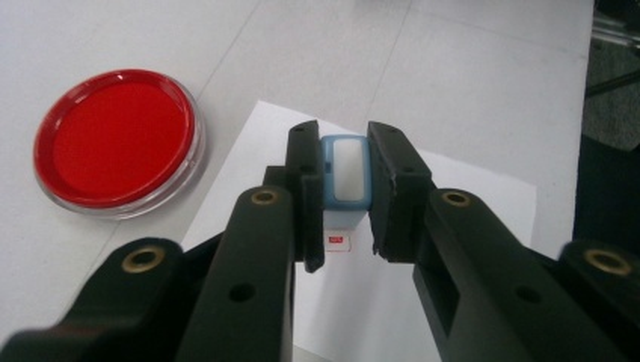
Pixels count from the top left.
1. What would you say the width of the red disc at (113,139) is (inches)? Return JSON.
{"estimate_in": 2.9}
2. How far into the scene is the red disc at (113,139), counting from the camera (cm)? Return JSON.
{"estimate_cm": 15.9}
